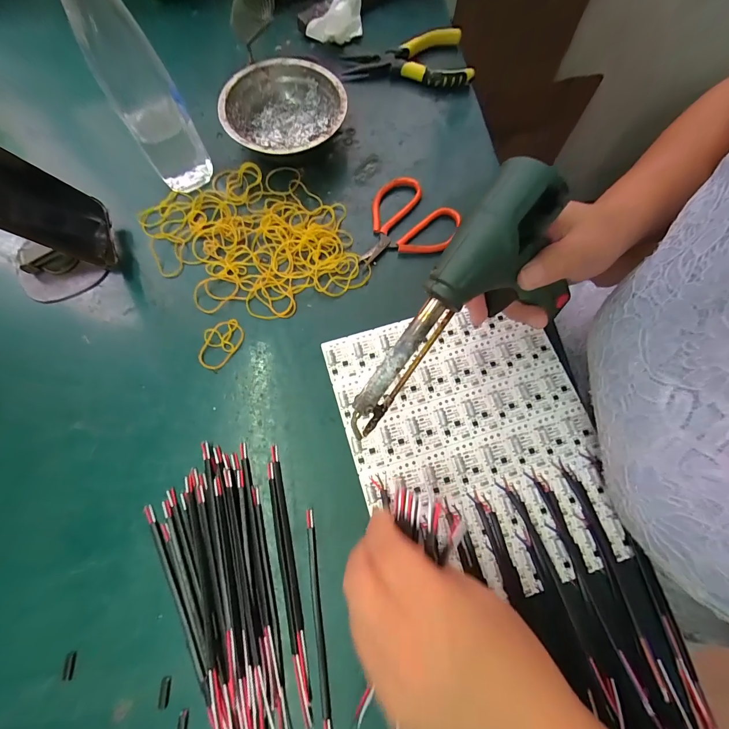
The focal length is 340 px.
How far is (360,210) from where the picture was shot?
1.154ft

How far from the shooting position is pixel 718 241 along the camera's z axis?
0.605 ft

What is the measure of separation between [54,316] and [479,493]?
40.8 centimetres

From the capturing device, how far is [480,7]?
524 millimetres

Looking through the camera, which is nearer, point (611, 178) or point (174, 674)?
point (174, 674)

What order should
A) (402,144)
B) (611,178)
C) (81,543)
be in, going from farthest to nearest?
(611,178) > (402,144) > (81,543)

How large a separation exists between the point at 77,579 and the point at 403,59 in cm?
57.1

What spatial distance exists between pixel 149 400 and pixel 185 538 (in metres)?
0.118

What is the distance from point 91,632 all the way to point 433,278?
1.121 feet

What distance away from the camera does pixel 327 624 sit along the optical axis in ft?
0.806

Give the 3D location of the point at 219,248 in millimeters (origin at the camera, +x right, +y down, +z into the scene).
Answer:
(-143, -115, 334)

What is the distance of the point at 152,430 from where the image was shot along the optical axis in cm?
28.4

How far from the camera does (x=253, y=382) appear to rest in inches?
11.75

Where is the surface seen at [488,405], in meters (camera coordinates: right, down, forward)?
(0.109, 0.036, 0.295)

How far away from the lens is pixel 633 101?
73.6 centimetres

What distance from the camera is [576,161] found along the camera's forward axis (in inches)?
34.07

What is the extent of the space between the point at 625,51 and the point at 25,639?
3.664ft

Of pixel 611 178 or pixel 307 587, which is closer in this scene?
pixel 307 587

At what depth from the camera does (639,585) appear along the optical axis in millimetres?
252

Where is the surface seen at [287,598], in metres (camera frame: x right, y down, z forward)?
(-0.058, 0.175, 0.252)

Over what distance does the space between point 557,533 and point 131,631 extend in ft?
1.058

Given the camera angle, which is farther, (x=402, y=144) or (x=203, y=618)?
(x=402, y=144)

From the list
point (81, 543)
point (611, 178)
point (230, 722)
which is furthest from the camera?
point (611, 178)
